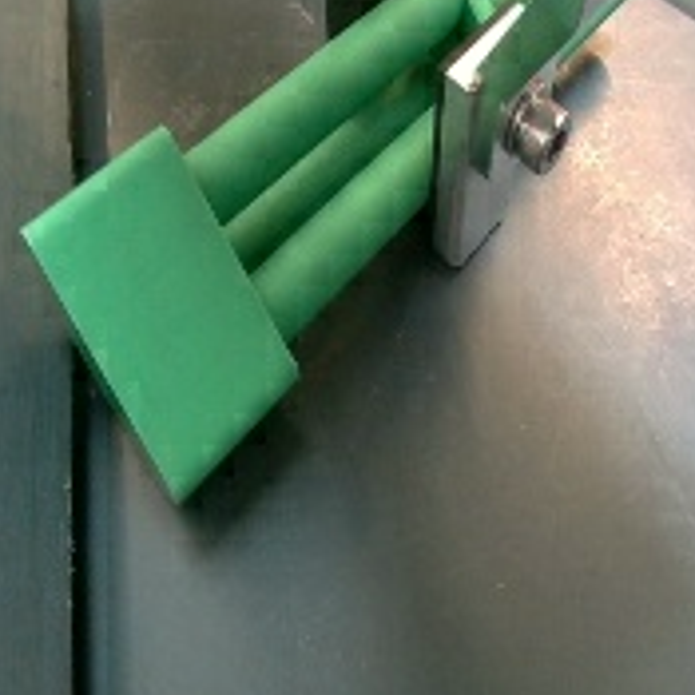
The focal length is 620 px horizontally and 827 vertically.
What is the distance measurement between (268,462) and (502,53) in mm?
74

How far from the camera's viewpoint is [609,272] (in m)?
0.136

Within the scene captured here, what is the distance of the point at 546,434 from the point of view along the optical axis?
4.80 inches

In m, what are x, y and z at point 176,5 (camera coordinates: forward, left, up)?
(0.183, 0.051, 0.077)

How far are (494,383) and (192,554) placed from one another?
64 mm

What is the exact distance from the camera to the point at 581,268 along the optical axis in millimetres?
137

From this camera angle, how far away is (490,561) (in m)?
0.113

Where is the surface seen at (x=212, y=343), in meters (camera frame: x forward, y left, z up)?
(0.108, 0.023, 0.001)

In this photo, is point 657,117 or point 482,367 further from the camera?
point 657,117

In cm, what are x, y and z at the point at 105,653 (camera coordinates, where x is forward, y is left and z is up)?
(11.1, 4.1, -3.9)

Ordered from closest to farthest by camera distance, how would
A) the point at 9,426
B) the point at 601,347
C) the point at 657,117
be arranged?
the point at 9,426 < the point at 601,347 < the point at 657,117

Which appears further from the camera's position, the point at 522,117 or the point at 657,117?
the point at 657,117

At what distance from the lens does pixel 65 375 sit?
120 mm

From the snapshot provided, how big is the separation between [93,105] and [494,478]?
127 millimetres

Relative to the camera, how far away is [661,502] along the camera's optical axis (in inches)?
4.53

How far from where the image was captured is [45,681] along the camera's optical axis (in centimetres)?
9.7

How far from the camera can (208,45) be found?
175 mm

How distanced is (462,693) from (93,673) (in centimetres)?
6.2

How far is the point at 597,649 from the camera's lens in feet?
0.347

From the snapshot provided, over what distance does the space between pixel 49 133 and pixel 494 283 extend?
0.105m

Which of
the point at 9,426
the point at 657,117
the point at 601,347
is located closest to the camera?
the point at 9,426

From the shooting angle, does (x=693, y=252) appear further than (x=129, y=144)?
No
